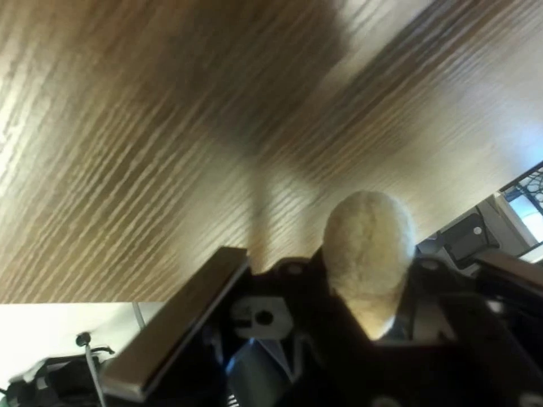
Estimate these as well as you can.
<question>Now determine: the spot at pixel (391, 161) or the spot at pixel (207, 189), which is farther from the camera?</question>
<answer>spot at pixel (391, 161)</answer>
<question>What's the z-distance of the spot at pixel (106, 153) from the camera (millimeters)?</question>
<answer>121</answer>
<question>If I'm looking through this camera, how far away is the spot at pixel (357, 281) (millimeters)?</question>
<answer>127</answer>
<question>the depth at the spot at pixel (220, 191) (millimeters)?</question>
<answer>153</answer>
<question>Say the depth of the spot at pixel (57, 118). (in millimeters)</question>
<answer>106</answer>
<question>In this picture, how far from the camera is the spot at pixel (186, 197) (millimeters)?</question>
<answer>150</answer>
